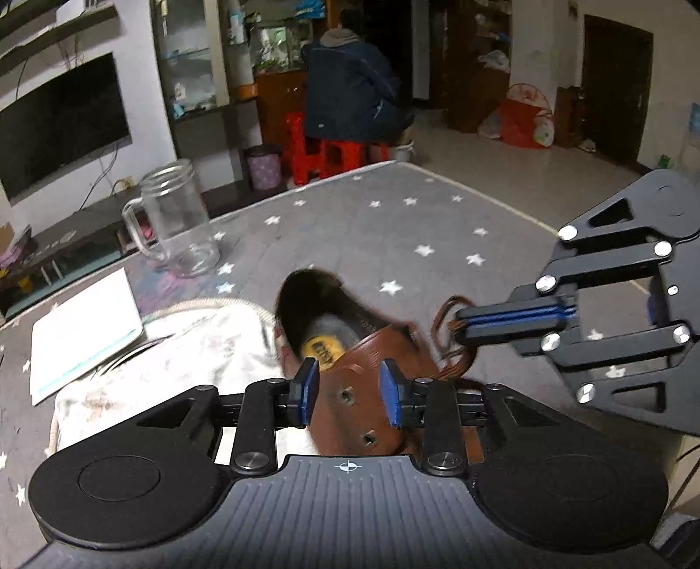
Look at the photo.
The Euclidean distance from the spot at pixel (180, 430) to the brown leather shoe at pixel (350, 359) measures 12.9 cm.
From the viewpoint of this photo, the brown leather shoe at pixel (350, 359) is 18.7 cm away.
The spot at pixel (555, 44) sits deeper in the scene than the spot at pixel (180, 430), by 230.7 cm.
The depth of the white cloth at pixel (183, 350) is 30.6 cm.
